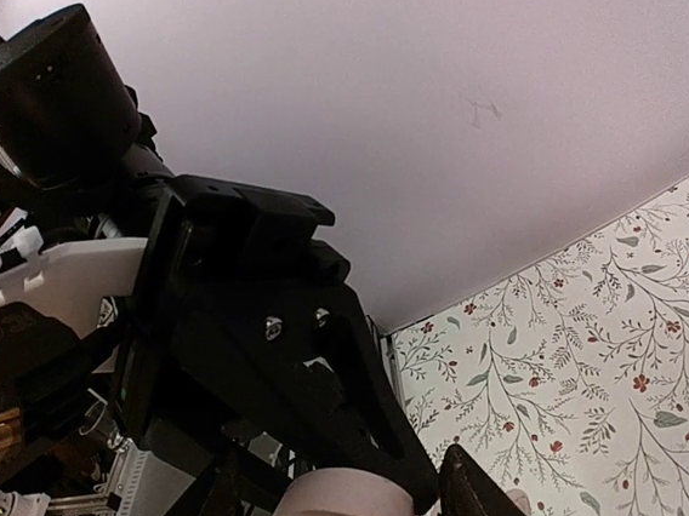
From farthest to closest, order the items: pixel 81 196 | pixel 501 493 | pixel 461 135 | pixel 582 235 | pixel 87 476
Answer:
pixel 87 476 > pixel 582 235 > pixel 461 135 > pixel 81 196 > pixel 501 493

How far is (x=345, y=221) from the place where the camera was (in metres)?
0.56

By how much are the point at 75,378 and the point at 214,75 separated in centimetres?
45.9

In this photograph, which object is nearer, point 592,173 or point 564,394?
point 564,394

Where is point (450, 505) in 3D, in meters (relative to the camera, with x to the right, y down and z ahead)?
(0.025, 0.058, 0.082)

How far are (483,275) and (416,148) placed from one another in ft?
0.73

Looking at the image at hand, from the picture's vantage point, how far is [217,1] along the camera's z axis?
403 mm

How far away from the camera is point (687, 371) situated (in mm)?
292

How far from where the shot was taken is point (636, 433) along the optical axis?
28.7cm

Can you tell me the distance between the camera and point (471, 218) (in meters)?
0.55

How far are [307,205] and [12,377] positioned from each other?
0.336 ft

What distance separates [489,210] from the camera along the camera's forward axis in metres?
0.54

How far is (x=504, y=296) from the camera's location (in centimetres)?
51.2

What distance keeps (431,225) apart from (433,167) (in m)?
0.08

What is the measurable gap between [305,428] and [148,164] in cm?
13.6

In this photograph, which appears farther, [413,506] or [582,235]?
[582,235]

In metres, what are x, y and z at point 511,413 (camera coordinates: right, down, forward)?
(0.172, 0.160, 0.383)

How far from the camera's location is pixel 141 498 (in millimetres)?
555

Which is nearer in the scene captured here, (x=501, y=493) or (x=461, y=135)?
(x=501, y=493)

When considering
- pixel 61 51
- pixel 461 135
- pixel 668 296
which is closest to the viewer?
pixel 61 51

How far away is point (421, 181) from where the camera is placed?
52.2 cm

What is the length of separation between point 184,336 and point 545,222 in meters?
0.56

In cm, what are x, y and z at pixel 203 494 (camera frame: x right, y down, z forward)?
(-2.8, 4.7, 7.0)
